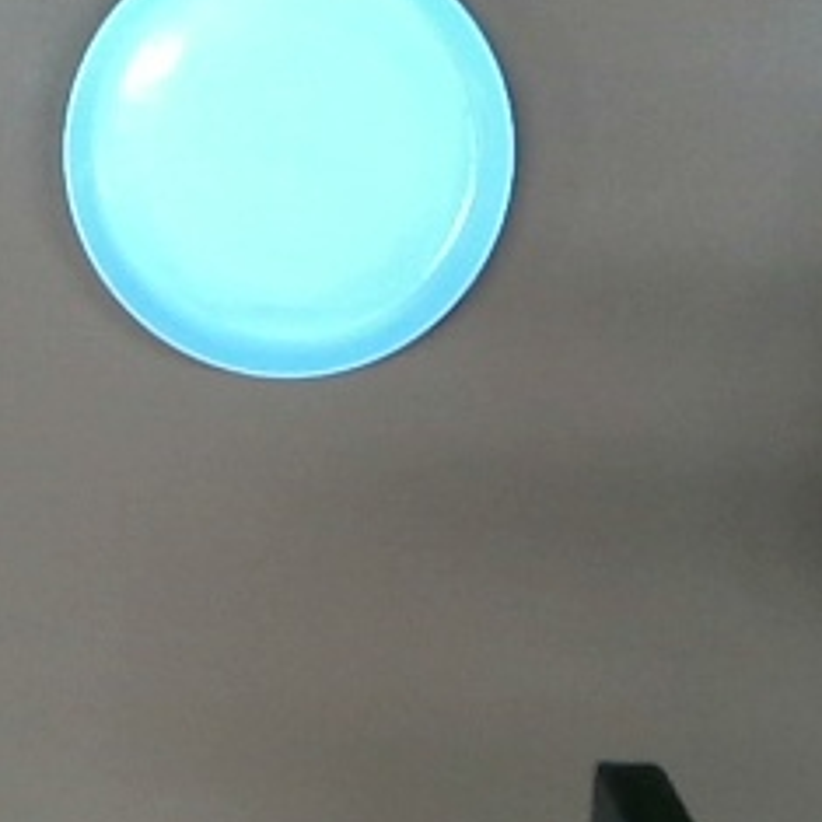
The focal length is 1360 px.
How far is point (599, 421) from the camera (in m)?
0.60
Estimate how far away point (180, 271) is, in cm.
58.2
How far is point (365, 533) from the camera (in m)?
0.60
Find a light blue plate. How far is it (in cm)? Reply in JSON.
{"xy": [292, 120], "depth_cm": 57.3}
